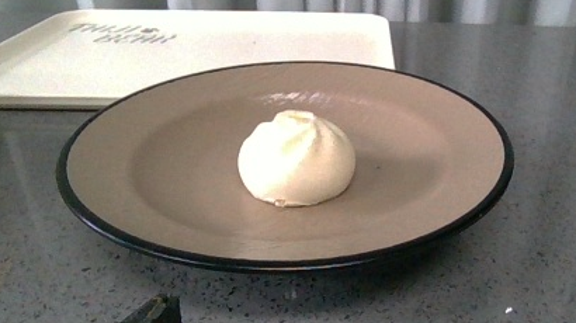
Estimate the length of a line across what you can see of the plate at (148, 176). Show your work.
Real span ≈ 21.1 cm
Opposite edges: (58, 166), (512, 166)
Span in pixels = 512 − 58 = 454 px
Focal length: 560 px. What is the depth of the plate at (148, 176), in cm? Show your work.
Distance from the camera = focal length × real span ÷ span in pixels = 560 × 21.1 ÷ 454 = 26.0 cm
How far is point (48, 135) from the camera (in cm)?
39.8
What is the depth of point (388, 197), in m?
0.289
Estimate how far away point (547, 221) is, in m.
0.312
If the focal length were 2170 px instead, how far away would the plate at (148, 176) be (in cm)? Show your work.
Distance from the camera = focal length × real span ÷ span in pixels = 2170 × 21.1 ÷ 454 = 100.9 cm
